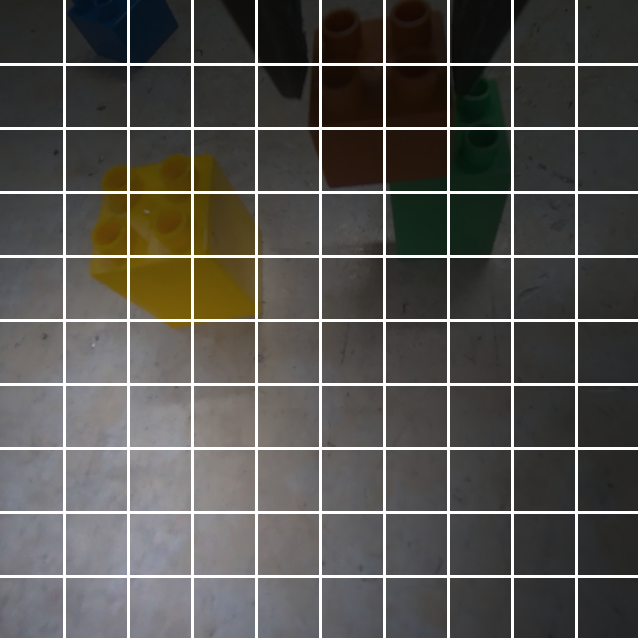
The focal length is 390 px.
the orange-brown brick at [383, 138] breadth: 30 mm
